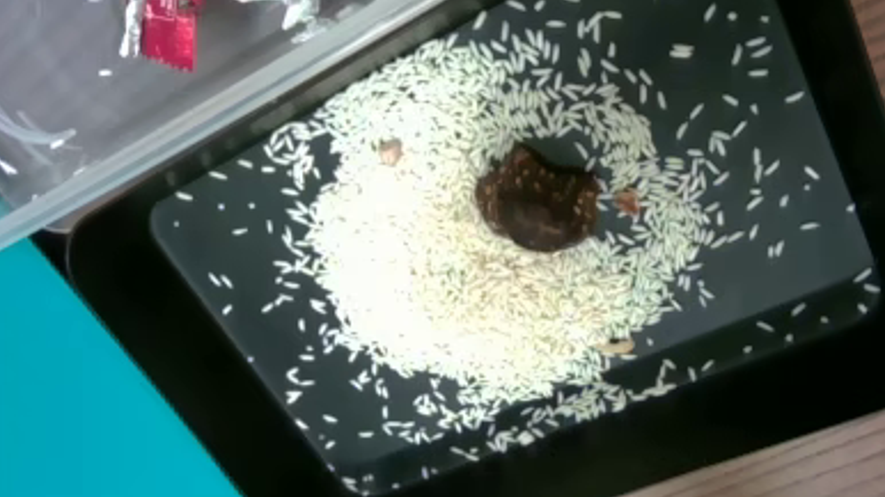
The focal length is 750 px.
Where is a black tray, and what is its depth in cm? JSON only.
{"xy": [835, 376], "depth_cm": 27.7}
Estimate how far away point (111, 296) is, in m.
0.289
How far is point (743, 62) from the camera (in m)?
0.247
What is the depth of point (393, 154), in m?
0.272
